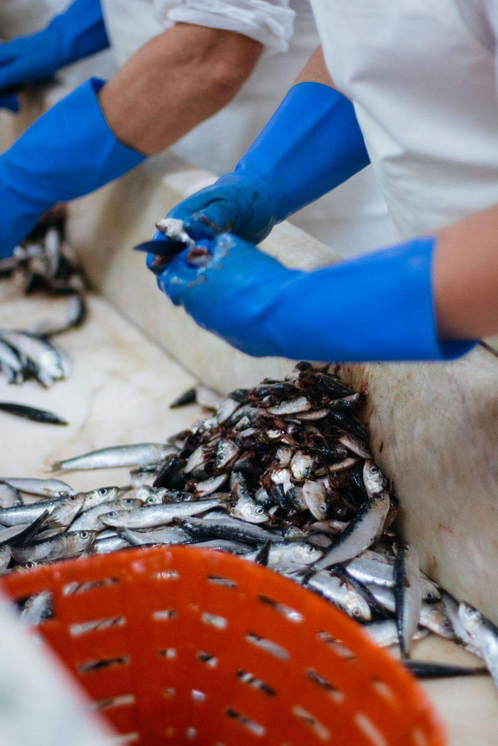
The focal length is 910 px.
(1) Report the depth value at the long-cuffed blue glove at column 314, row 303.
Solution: 70.3 cm
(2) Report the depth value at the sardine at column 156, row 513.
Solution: 95.1 cm
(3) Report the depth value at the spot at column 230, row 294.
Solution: 73.9 cm
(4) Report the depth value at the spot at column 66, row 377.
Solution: 126.5 cm
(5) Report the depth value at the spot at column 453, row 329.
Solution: 65.6 cm
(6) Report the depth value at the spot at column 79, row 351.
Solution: 133.0 cm
